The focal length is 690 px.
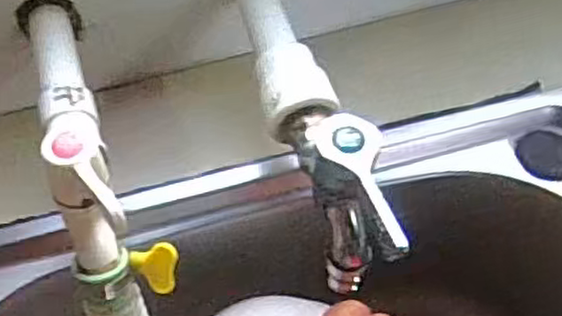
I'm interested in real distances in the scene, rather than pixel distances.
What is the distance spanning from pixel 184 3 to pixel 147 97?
70 mm

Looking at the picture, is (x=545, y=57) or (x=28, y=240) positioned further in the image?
(x=545, y=57)

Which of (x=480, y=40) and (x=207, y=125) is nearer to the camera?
(x=207, y=125)

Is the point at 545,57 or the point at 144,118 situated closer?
the point at 144,118

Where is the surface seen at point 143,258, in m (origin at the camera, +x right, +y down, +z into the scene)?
(-0.067, 0.049, 0.332)

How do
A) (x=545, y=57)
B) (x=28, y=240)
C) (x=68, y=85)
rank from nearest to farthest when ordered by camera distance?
(x=68, y=85), (x=28, y=240), (x=545, y=57)

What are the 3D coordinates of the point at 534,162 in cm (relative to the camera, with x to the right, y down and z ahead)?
(15.9, 0.3, 45.9)

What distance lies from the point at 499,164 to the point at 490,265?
0.112 m

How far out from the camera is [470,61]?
1.876ft

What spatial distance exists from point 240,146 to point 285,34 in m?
0.091

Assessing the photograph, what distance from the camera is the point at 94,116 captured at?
363 mm

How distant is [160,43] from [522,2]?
0.917 ft

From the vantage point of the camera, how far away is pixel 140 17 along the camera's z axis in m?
0.478

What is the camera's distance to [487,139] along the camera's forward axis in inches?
18.39

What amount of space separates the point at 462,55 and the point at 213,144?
0.226 meters

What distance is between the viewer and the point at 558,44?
1.823 ft

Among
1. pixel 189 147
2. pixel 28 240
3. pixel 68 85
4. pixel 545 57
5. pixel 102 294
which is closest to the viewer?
pixel 102 294

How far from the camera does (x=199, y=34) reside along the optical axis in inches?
18.94

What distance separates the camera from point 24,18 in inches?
16.18

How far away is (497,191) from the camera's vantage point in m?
0.524

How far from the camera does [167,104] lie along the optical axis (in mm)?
479

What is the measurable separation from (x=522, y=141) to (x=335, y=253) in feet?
0.605

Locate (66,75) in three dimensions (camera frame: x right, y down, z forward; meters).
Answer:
(-0.118, -0.046, 0.374)
